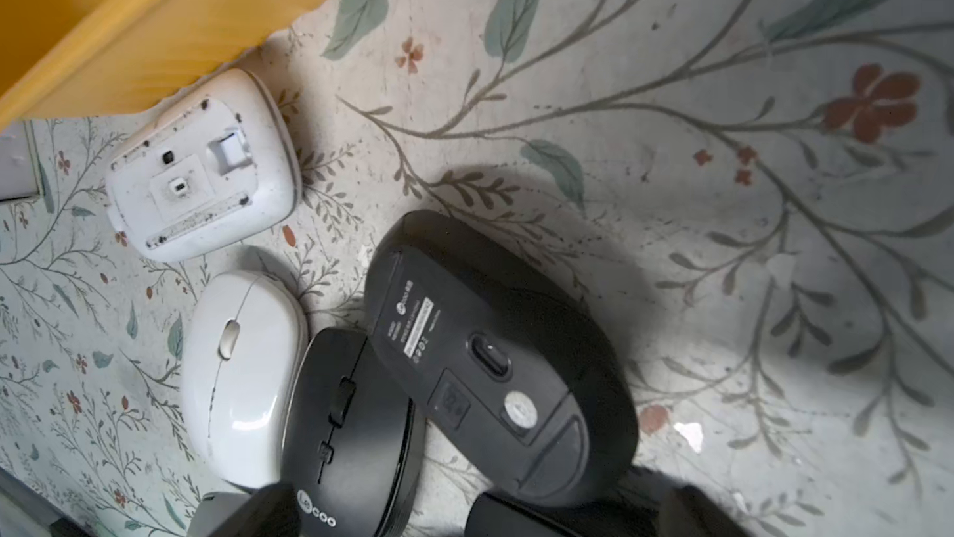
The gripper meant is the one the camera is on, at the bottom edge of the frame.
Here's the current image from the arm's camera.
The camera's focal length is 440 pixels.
Find the left/right offset of the upturned white mouse located at (199, 169) relative to the tips of the gripper. Answer in a sentence.
To line the gripper up with the upturned white mouse located at (199, 169), it needs to move 0.114 meters to the left.
Find the left/right offset of the black wheel-up mouse located at (348, 437) relative to the tips of the gripper. Answer in a sentence.
To line the gripper up with the black wheel-up mouse located at (348, 437), it needs to move 0.052 meters to the left.
From the tips of the fingers, how far forward along the approach axis is the black wheel-up mouse located at (348, 437)? Answer in a sentence.
The black wheel-up mouse located at (348, 437) lies ahead of the gripper tips, along the gripper axis, by 0.059 meters.
Q: in the gripper's frame, how should the end effector translate to align with the upturned black mouse located at (486, 361)? Answer in a sentence.
Before approaching the upturned black mouse located at (486, 361), the arm must first move 0.000 meters to the right and 0.005 meters up.
